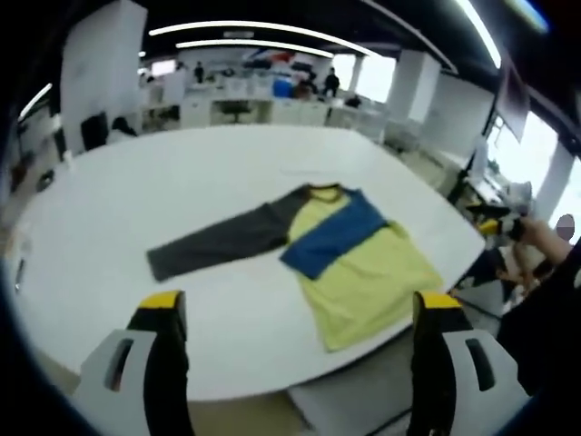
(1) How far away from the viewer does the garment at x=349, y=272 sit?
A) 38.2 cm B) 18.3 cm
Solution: A
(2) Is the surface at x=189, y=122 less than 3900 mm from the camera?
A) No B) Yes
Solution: B
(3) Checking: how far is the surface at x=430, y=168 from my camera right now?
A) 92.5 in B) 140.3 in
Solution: B
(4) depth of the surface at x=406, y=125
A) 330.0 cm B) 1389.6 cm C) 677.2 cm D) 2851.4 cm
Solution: A
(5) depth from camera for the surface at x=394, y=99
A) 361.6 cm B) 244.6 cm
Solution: A
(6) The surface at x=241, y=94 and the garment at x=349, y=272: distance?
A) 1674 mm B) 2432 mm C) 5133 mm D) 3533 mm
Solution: B
